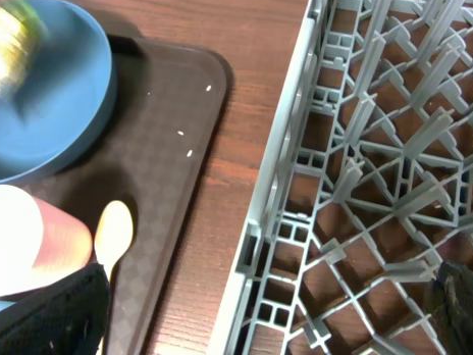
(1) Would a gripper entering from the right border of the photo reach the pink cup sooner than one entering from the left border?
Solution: no
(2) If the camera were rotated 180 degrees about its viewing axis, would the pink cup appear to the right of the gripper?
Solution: yes
